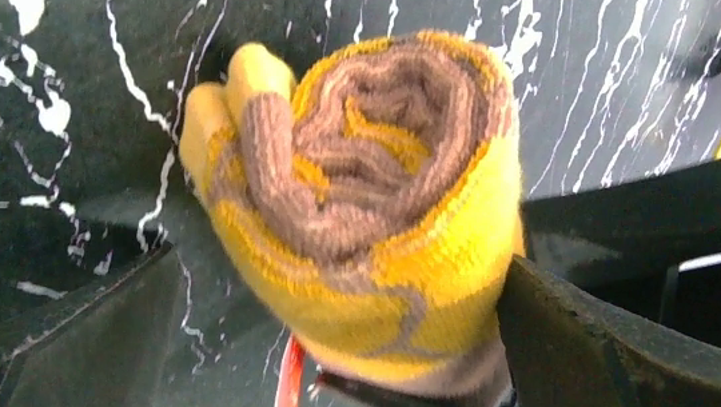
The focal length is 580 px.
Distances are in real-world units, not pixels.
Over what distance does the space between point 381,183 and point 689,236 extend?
3.28 inches

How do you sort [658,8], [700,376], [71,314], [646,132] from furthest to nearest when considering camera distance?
[646,132]
[658,8]
[71,314]
[700,376]

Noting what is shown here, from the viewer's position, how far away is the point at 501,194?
11.0 cm

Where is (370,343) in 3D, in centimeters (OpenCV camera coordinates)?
(0.2, 2.8, 11.8)

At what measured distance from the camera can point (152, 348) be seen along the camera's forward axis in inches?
5.17

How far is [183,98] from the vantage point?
0.127m

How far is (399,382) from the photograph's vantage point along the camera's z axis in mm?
139

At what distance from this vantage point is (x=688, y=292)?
158 millimetres

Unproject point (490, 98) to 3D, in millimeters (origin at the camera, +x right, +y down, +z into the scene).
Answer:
(25, -20, 111)

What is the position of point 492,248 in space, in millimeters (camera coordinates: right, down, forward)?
(26, 9, 114)

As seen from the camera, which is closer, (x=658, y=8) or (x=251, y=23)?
(x=251, y=23)

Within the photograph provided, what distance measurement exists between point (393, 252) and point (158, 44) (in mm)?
64

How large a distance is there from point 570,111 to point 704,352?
0.684ft

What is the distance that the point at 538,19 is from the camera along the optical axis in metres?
0.214

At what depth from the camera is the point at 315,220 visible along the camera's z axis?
0.106 metres

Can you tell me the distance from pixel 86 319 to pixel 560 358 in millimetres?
84

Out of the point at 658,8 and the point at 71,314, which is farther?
the point at 658,8

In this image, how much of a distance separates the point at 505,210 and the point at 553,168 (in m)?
0.200

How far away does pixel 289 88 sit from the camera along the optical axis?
0.123 meters

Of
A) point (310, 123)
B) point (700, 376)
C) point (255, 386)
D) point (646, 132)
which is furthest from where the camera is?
point (646, 132)

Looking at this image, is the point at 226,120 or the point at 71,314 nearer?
the point at 71,314

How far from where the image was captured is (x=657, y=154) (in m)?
0.425

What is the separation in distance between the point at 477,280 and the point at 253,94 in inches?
2.27
